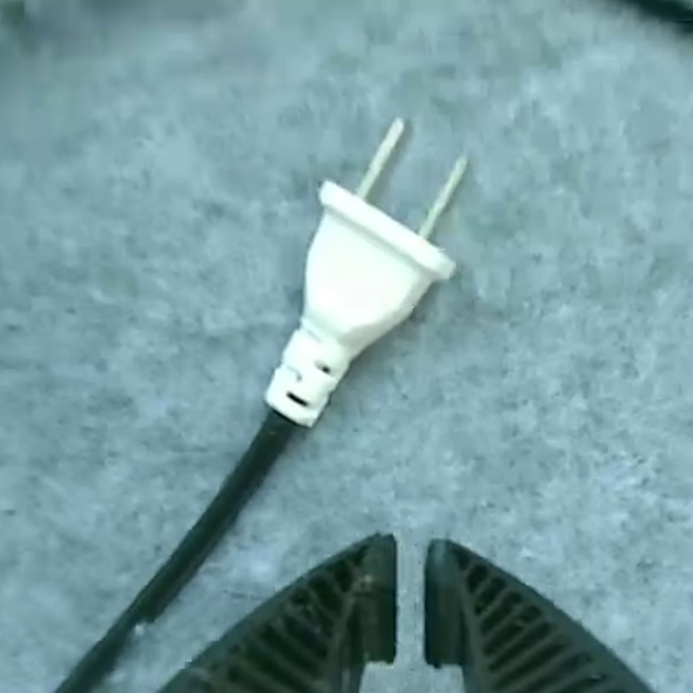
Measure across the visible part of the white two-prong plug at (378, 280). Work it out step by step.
Actual span ≈ 2.1 cm
Edge pixels: (306, 261), (424, 292)
Apparent span = √((424 − 306)² + (292 − 261)²) = 122 px
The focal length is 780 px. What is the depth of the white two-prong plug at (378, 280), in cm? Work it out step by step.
Distance = focal length × actual span / apparent span = 780 × 2.1 / 122 = 13.4 cm
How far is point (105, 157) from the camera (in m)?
0.141
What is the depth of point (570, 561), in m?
0.147
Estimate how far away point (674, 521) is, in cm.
14.8
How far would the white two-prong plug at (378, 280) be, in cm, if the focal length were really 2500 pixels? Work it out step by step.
Distance = focal length × actual span / apparent span = 2500 × 2.1 / 122 = 43.0 cm
